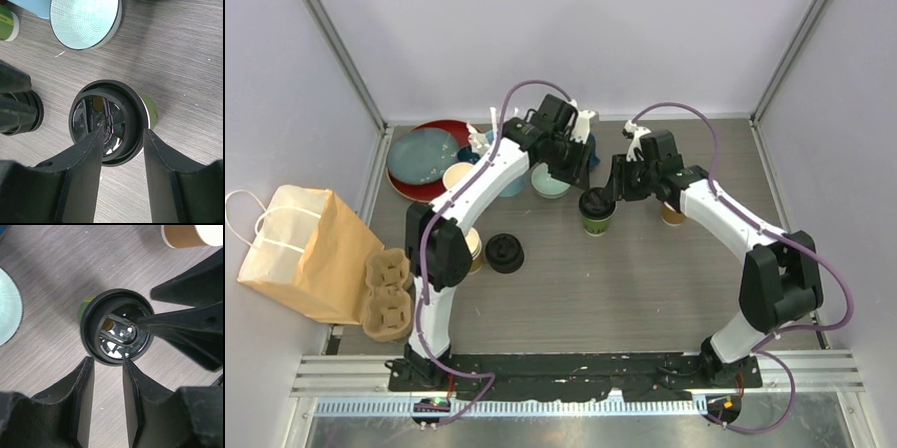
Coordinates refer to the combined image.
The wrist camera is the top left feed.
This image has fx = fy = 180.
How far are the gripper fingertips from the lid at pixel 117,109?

2.9 cm

